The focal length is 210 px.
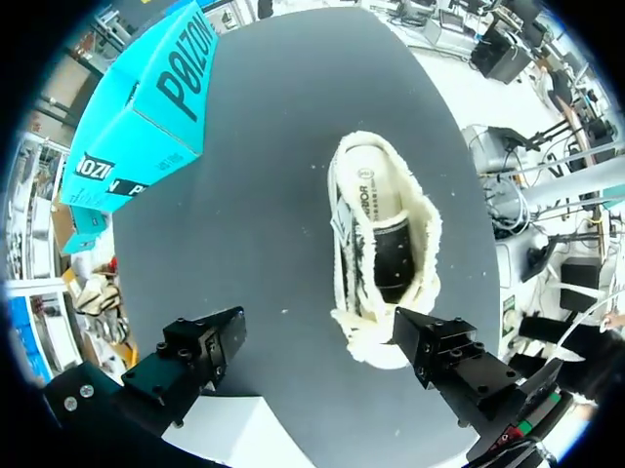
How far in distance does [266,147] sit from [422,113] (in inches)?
9.55

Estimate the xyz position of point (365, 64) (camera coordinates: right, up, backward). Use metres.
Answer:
(0.083, 0.302, -0.254)

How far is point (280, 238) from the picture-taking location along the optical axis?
24.5cm

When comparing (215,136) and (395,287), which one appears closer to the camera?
(395,287)

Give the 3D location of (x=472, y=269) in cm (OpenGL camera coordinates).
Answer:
(22.1, -4.3, -23.4)

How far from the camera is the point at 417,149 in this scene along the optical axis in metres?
0.244

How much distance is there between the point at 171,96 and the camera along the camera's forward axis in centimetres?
16.5

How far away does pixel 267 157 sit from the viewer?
25.0 centimetres

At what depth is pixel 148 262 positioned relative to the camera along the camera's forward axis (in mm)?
250

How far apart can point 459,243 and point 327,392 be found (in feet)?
0.908

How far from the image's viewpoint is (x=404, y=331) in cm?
8.8

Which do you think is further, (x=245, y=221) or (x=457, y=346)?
(x=245, y=221)

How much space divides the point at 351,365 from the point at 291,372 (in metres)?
0.080

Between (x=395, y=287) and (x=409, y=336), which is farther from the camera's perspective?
(x=395, y=287)

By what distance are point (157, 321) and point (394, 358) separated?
1.152 feet

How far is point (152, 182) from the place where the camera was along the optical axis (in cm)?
25.4

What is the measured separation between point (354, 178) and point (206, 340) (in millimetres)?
186

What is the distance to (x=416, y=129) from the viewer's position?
0.246 metres

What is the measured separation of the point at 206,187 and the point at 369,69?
12.77 inches

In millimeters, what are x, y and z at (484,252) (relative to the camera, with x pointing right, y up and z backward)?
(250, -19, -234)

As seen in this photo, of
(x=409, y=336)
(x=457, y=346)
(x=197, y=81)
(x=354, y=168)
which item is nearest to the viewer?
(x=457, y=346)

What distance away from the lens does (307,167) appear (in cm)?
24.7

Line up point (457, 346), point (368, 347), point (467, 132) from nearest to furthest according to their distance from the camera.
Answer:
point (457, 346) < point (368, 347) < point (467, 132)
